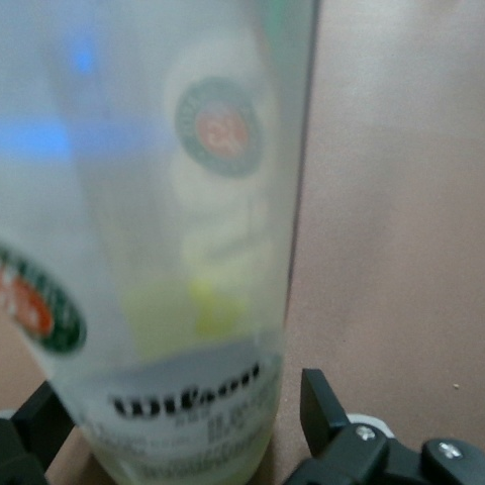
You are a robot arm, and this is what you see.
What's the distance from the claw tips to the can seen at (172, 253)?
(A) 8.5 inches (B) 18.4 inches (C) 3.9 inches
(C)
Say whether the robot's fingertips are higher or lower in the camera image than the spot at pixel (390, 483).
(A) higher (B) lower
(A)
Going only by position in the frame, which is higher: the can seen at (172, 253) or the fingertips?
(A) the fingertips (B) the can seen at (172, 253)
(B)
